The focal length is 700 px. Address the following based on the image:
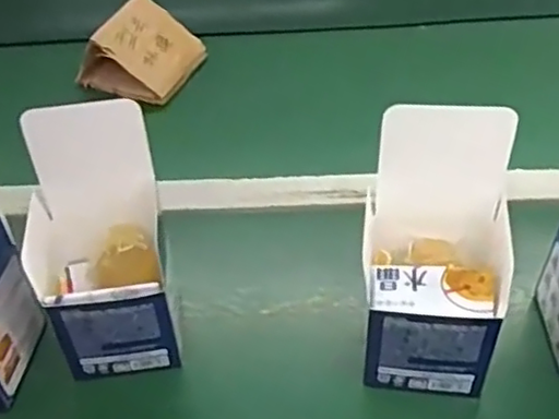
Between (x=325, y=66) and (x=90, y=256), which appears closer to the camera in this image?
(x=90, y=256)

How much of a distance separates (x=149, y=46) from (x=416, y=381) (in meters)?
0.467

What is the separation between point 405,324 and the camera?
0.446 meters

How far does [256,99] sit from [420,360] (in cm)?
42.1

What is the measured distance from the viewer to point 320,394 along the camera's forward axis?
0.515 meters

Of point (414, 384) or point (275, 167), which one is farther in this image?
point (275, 167)

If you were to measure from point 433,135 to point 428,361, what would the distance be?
150mm

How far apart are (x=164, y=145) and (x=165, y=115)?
3.5 centimetres

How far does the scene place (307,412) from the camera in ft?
1.689

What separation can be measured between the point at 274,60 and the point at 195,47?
0.300 feet

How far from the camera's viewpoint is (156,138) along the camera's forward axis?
2.508 ft

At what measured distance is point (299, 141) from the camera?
819 millimetres

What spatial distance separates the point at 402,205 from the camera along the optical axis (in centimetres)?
48.6

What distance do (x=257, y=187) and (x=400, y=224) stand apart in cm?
19.7

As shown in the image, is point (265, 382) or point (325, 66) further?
point (325, 66)

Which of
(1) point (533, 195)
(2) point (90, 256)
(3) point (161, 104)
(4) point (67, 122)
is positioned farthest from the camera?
(3) point (161, 104)

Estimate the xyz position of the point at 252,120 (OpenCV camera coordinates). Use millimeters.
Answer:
(-31, -103, 808)

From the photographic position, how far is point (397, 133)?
1.469 ft

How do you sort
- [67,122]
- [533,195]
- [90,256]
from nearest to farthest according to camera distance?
[67,122] → [90,256] → [533,195]

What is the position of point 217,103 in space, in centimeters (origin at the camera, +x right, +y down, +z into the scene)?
(-7.0, -12.1, 79.0)

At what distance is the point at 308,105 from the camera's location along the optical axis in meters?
0.818

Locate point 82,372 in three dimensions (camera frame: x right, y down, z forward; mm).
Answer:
(-146, 121, 508)

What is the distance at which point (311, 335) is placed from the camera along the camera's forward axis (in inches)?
20.63
